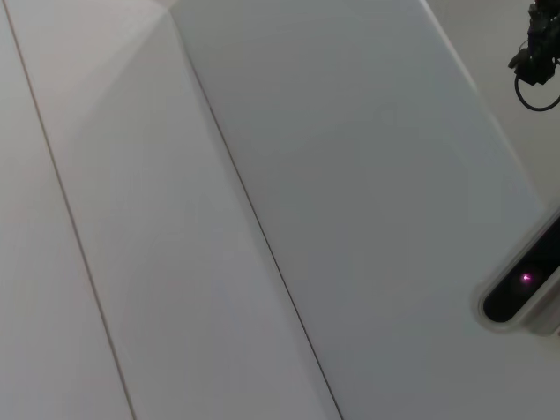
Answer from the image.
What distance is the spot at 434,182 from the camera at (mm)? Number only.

726

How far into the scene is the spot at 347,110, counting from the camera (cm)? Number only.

78.1

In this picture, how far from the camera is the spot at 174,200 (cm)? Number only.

70.2

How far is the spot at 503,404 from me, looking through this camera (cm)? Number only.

68.2

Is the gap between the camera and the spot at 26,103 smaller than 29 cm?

No.

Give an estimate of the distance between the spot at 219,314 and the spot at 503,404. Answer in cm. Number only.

37.3

